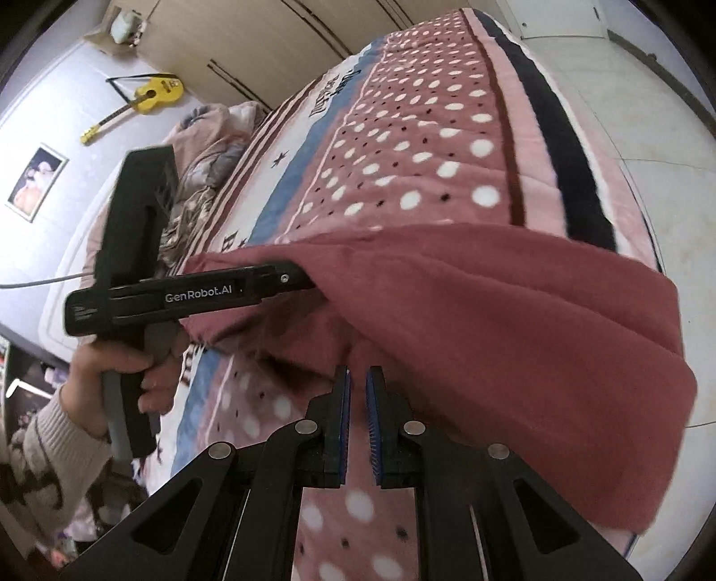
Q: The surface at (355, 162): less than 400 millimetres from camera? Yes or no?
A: yes
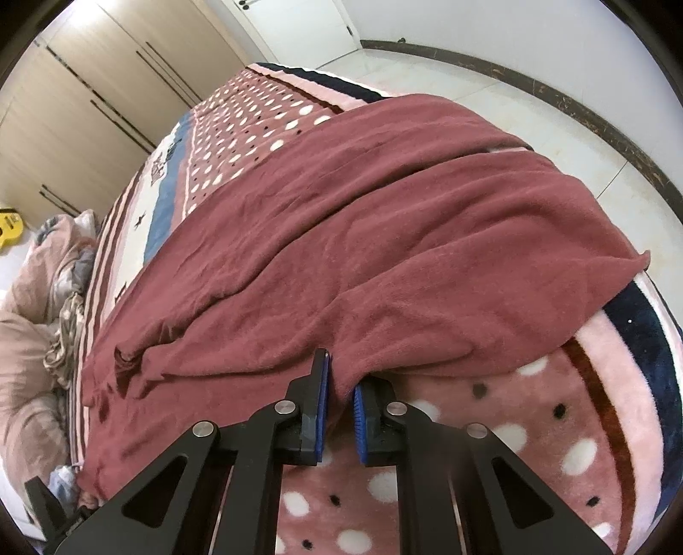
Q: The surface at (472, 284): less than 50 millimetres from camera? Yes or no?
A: no
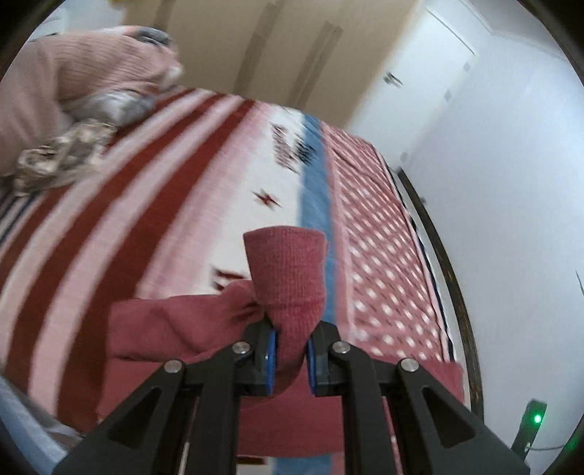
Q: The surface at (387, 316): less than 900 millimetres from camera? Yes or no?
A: yes
